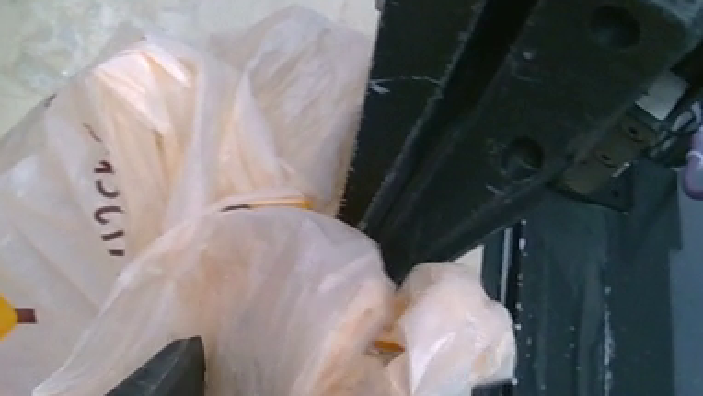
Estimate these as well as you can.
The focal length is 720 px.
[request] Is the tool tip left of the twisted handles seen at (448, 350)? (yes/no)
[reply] Yes
